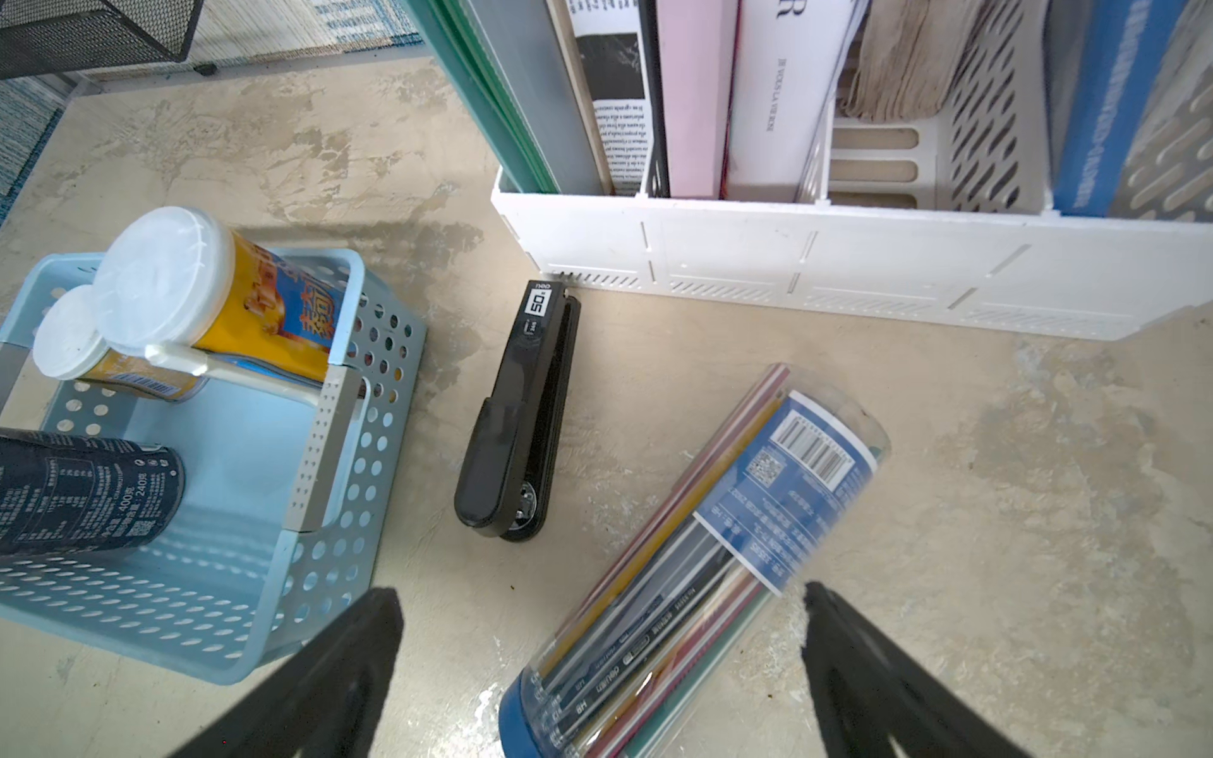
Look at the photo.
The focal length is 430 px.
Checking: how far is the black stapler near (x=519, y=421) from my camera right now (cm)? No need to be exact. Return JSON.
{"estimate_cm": 23}
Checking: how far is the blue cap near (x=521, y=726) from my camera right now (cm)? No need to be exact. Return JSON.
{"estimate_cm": 18}
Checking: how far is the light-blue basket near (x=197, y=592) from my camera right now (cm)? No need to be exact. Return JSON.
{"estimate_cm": 29}
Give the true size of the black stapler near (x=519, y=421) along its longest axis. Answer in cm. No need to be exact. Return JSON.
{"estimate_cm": 14}
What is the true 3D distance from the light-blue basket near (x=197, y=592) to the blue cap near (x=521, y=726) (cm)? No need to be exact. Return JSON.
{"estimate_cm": 26}
